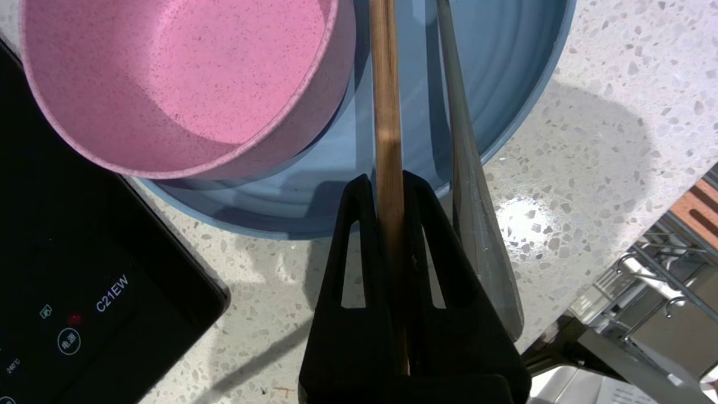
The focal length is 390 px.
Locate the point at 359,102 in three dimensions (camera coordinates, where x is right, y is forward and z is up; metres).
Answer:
(0.000, 0.164, 0.041)

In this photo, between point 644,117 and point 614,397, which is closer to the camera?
point 644,117

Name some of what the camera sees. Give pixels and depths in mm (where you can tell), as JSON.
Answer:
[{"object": "wooden chopstick", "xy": [386, 94]}, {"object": "pink bowl", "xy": [191, 71], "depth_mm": 169}, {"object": "light-blue plate", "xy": [509, 76], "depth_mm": 147}, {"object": "black induction hob", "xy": [59, 257], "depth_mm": 186}]

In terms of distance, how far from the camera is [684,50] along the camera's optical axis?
0.518 ft

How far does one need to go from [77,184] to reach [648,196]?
255 mm

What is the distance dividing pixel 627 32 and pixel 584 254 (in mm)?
93

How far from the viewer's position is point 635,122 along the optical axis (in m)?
0.158

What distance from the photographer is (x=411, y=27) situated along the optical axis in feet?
0.537

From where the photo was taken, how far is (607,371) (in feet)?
2.344

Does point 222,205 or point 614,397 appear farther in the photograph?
point 614,397

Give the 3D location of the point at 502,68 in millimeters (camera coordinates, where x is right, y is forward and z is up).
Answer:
(54, 150, 51)

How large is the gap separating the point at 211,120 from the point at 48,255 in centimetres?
11.0

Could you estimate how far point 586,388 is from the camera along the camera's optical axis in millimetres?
732

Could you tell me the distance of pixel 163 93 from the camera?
17.0 centimetres

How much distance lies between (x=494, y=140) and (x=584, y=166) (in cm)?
5.0

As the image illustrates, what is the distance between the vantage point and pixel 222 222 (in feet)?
0.516

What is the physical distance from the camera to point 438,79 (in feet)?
0.517
